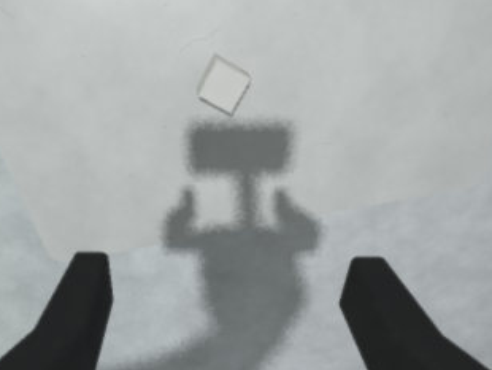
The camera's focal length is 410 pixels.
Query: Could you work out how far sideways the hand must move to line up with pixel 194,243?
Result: Left: 0.4 inches.
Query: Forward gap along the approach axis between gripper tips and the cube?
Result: 10.7 inches.
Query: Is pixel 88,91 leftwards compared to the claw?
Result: Yep.
